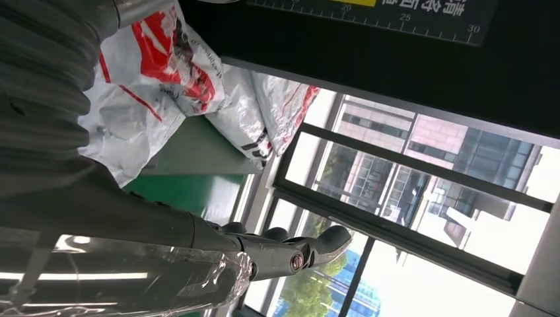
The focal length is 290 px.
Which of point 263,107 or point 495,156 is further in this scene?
point 495,156

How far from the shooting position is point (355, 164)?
2398 mm

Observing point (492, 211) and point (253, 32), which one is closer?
point (253, 32)

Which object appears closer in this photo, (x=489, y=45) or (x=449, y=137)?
(x=489, y=45)

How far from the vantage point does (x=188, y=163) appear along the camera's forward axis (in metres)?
0.453

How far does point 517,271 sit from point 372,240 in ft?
3.285

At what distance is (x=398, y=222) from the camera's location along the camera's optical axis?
2266 mm

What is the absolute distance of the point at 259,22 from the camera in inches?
10.49

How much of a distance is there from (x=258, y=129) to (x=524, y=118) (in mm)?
373

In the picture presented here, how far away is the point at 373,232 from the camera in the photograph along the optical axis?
7.486ft

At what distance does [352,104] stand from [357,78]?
7.659 ft

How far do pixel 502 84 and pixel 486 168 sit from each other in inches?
92.44

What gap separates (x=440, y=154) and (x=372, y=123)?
0.575 metres

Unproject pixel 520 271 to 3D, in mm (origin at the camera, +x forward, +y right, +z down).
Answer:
(2002, 1712, 777)

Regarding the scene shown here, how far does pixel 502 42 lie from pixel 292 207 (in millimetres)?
2392

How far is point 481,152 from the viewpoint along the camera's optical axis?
2107mm

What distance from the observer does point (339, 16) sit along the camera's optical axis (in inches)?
9.33

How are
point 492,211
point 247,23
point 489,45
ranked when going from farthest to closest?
1. point 492,211
2. point 247,23
3. point 489,45

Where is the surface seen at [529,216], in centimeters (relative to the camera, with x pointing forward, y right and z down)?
(200.4, 178.1, 38.7)

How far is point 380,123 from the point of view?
92.74 inches

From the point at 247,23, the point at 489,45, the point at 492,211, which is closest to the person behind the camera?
the point at 489,45

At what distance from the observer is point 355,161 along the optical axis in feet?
7.874

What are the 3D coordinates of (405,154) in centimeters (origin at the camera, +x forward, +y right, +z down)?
(227.9, 100.9, -6.4)
